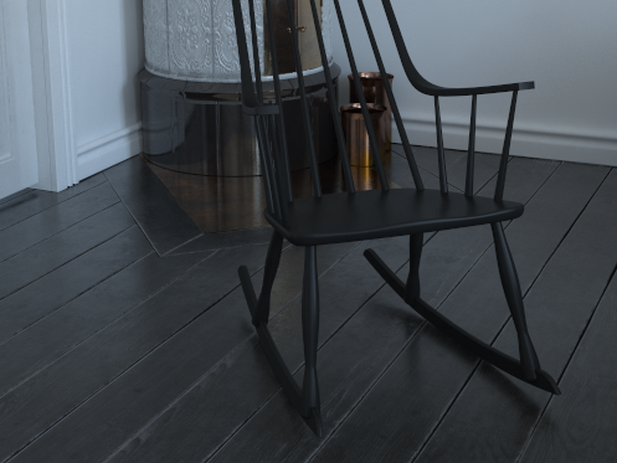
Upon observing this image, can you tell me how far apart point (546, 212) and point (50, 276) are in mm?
1542

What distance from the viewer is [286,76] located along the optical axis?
3815mm

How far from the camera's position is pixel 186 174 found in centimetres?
389

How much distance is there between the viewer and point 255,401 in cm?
235

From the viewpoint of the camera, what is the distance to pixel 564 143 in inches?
158

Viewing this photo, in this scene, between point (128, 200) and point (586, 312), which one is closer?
point (586, 312)

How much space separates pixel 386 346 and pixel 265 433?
47 centimetres

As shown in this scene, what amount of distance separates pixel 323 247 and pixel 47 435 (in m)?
1.20

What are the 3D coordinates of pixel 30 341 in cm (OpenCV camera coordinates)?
(-66, 26, 260)

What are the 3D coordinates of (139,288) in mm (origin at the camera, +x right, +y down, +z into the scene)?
(-448, 150, 2911)

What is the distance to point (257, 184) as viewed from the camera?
149 inches

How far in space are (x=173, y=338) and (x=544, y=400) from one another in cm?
85

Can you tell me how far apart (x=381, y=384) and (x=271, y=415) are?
27 cm

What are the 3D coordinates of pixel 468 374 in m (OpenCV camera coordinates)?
(0.34, 0.30, 2.48)

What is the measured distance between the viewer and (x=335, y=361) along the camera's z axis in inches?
99.3

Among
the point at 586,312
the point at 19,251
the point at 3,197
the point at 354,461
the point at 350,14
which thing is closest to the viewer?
the point at 354,461

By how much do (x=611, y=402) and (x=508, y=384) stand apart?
0.21m

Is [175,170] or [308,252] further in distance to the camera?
[175,170]

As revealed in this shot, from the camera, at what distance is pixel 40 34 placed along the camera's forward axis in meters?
3.53

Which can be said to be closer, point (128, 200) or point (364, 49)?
point (128, 200)

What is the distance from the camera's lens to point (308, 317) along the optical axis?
219 centimetres

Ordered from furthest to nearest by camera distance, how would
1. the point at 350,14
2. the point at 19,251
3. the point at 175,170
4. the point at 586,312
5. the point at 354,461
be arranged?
the point at 350,14
the point at 175,170
the point at 19,251
the point at 586,312
the point at 354,461

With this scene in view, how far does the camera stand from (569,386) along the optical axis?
7.96 ft
